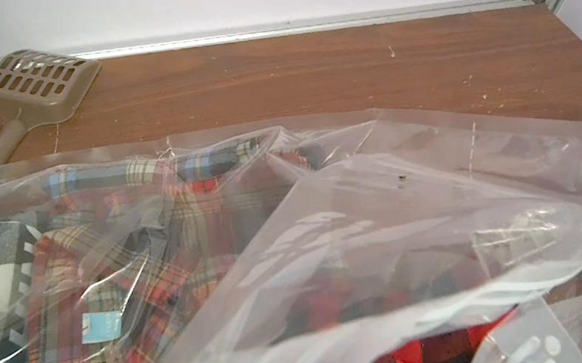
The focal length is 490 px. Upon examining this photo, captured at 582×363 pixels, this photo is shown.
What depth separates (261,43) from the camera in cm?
59.1

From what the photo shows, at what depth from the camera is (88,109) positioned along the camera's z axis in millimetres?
501

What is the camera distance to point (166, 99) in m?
0.52

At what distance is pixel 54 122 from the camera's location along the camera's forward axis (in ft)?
1.59

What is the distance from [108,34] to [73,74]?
0.286 feet

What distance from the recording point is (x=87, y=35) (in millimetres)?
552

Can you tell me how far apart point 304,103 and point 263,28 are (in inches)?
5.28

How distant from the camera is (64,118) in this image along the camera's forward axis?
486 millimetres

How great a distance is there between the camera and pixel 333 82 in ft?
1.89

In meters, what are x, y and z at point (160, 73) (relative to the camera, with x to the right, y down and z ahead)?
(-0.143, -0.111, 0.540)

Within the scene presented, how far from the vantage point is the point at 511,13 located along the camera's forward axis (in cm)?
71.6

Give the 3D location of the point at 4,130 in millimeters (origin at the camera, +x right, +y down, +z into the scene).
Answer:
(-268, -45, 464)

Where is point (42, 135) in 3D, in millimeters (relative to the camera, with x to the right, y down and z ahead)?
(-239, -42, 475)

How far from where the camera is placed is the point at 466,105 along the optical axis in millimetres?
584
